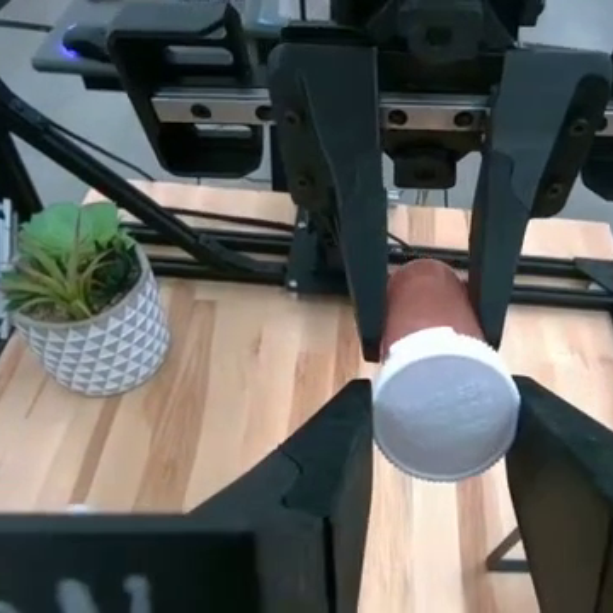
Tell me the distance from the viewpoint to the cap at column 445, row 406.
Around 9.3 centimetres.

